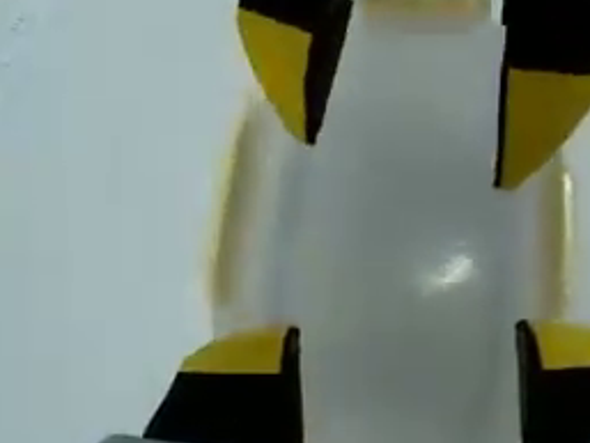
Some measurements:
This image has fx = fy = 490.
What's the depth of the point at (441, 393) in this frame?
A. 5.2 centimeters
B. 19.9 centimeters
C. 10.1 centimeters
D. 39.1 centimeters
B.

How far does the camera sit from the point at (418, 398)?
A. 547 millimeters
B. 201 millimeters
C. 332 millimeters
B.

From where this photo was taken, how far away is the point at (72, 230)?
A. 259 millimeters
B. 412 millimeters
A.

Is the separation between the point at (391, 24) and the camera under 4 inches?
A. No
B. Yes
A.

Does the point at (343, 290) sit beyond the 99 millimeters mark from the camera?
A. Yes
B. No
A.

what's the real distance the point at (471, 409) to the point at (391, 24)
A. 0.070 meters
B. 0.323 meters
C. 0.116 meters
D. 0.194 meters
D.

